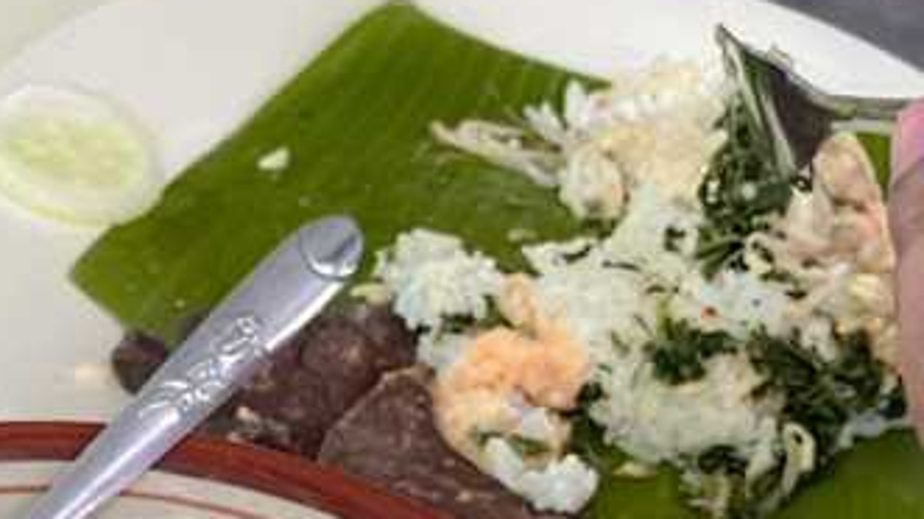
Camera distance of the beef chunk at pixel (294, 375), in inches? 20.7
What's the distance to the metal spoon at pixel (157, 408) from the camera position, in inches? 18.8
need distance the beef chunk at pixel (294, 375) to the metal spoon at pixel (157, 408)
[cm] 5.5
